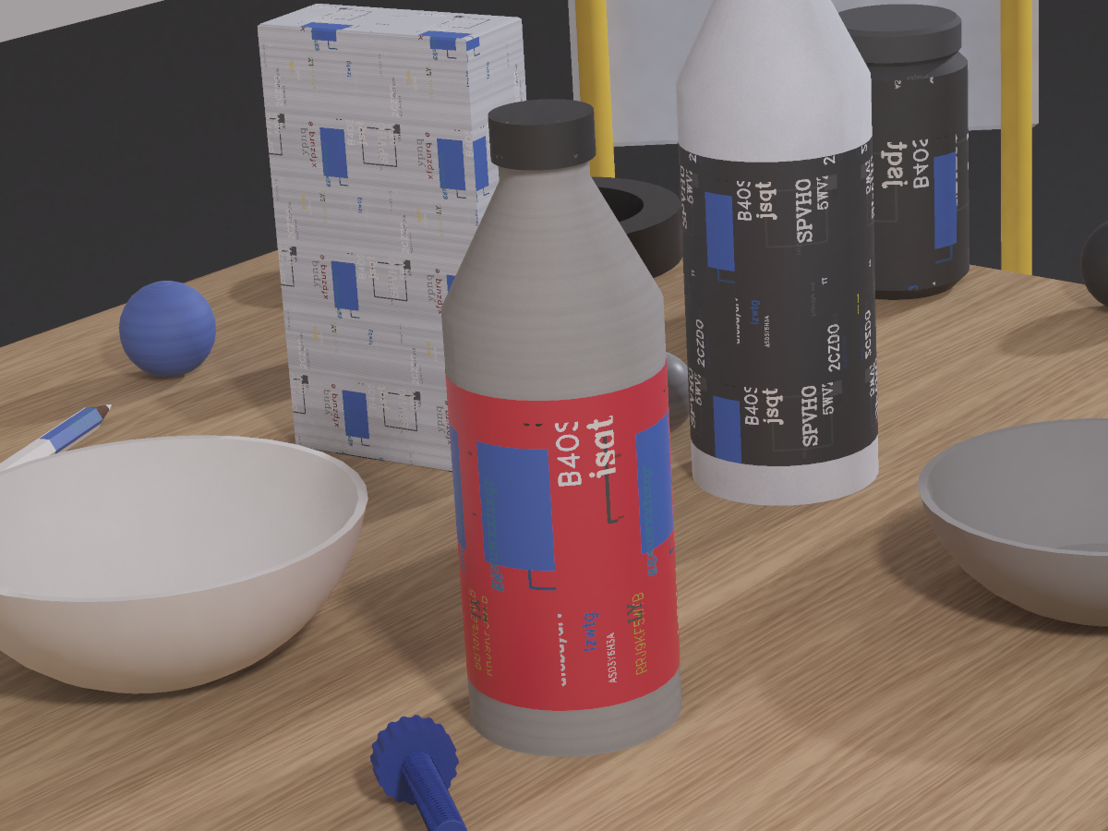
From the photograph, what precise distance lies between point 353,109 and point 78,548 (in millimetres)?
193

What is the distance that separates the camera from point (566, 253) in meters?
0.811

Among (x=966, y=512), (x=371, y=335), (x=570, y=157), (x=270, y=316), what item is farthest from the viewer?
(x=270, y=316)

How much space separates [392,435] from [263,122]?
4.515 meters

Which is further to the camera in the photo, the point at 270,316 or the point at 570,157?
the point at 270,316

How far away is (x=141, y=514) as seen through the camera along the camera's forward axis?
984 millimetres

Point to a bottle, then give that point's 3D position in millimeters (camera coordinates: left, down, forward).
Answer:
(560,454), at (-2, 11, 819)

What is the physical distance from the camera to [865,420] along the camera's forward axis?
3.387 feet

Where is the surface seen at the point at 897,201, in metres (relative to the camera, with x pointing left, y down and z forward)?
(-0.145, -0.090, 1.223)

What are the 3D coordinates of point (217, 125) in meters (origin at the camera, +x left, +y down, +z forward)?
(0.643, -0.555, 5.537)

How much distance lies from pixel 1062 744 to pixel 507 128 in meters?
0.240

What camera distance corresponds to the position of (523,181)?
813 mm

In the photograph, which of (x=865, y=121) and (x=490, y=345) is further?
(x=865, y=121)

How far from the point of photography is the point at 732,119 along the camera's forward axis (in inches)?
38.76

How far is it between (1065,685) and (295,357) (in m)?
0.351

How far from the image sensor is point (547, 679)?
2.766 ft

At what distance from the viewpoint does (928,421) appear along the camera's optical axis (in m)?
1.101

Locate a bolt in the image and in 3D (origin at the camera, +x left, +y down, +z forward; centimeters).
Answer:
(418, 769), at (3.8, 9.9, 81.3)

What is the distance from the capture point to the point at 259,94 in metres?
5.756
